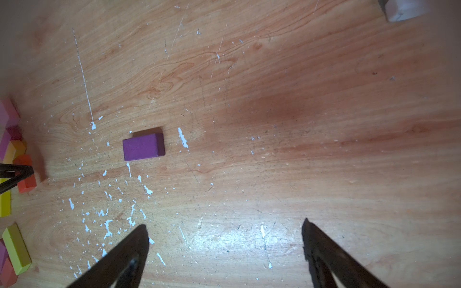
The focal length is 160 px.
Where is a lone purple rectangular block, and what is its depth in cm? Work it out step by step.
Position in the image: (144, 147)
Endpoints: (142, 136), (145, 158)
Size in the image = sqrt((145 - 142)^2 + (158 - 136)^2) = 22 px
Actual size: about 2.9 cm
Distance from the camera = focal length * actual size / size in the image = 160 * 2.9 / 22 = 21.1 cm
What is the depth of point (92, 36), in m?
0.274
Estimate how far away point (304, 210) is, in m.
0.162
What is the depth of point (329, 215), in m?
0.155
